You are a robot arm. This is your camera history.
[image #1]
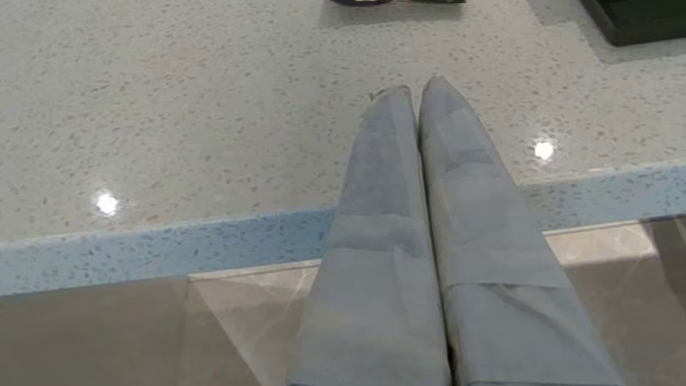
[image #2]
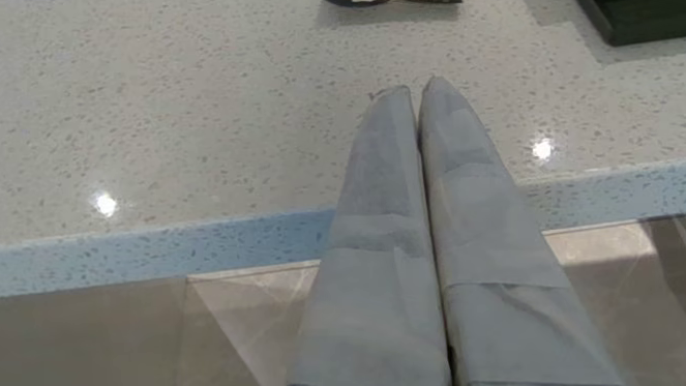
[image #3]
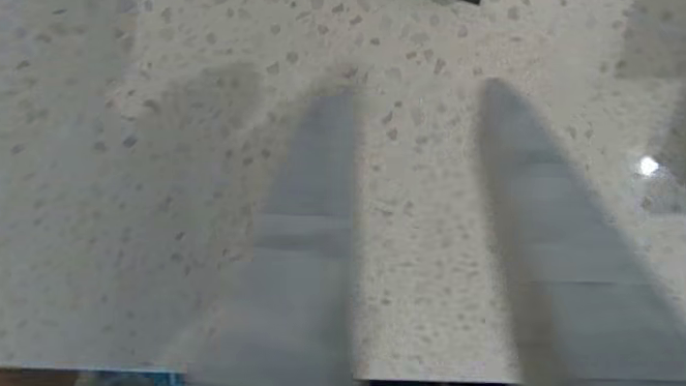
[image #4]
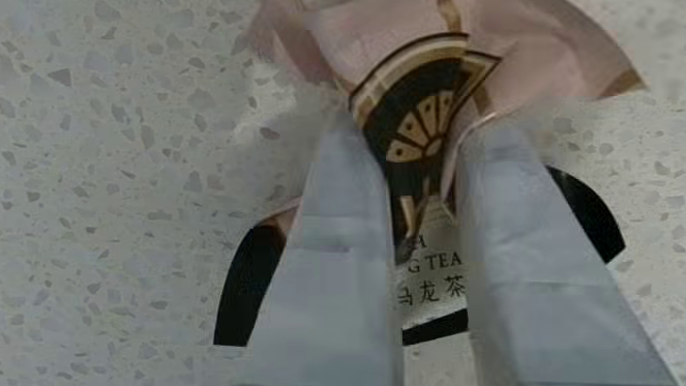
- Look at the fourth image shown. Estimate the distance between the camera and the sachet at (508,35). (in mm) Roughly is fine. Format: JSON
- {"result_mm": 119}
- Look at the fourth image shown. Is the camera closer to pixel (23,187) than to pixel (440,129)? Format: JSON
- {"result": false}
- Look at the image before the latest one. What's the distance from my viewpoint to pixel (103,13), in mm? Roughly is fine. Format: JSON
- {"result_mm": 164}
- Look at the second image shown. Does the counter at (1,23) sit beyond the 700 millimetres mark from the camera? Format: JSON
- {"result": false}
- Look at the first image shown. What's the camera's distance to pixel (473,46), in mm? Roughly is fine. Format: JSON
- {"result_mm": 387}
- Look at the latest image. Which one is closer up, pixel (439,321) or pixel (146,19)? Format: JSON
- {"result": "pixel (146,19)"}
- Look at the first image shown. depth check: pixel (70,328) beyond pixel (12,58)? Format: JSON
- {"result": true}
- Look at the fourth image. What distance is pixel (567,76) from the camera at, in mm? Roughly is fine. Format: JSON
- {"result_mm": 123}
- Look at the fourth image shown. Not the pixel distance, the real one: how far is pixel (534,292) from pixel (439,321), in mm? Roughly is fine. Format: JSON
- {"result_mm": 64}
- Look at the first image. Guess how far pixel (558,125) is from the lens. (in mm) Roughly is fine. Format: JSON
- {"result_mm": 336}
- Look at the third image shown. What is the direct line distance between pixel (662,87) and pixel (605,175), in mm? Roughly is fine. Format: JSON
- {"result_mm": 30}
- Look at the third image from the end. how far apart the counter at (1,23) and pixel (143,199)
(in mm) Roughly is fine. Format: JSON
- {"result_mm": 221}
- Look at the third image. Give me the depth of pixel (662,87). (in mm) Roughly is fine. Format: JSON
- {"result_mm": 184}
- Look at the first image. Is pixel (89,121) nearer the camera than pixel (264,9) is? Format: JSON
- {"result": true}
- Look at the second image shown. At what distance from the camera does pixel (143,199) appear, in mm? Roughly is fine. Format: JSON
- {"result_mm": 329}
